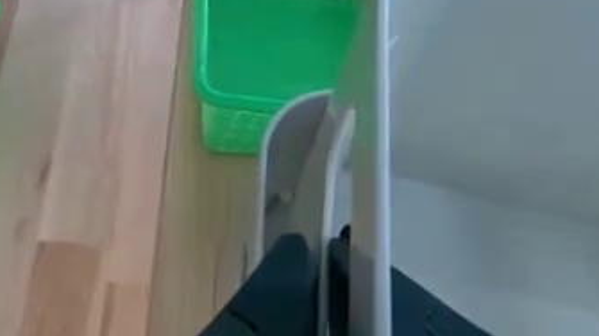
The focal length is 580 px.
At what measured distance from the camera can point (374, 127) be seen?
0.314 ft

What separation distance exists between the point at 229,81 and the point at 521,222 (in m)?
0.13

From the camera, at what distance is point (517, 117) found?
0.607 feet

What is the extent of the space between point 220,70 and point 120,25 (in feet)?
0.67

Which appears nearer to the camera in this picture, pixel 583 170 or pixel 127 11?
pixel 583 170

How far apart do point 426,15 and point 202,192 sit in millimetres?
112

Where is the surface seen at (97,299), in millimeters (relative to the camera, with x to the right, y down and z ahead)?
(-121, 78, 338)

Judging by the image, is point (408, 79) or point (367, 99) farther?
point (408, 79)

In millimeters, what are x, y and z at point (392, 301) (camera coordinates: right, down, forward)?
(12, 17, 78)

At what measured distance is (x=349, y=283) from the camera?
0.09m

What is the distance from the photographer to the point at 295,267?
0.292 ft

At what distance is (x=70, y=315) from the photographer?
1.080 ft

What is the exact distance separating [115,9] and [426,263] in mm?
333

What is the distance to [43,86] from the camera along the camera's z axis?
38.0cm

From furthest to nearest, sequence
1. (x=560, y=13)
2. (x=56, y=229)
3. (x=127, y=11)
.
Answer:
(x=127, y=11), (x=56, y=229), (x=560, y=13)

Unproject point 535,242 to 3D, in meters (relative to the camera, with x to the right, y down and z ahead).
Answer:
(0.081, 0.025, 0.206)

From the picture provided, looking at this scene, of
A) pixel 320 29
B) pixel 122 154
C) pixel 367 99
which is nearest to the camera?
pixel 367 99

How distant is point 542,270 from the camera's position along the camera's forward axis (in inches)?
7.90

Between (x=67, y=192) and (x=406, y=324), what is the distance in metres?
0.33

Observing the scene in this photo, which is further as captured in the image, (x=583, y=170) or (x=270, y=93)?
(x=270, y=93)

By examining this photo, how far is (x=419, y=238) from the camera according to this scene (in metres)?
0.19

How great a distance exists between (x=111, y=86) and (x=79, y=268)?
0.430ft

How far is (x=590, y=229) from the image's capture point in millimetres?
217
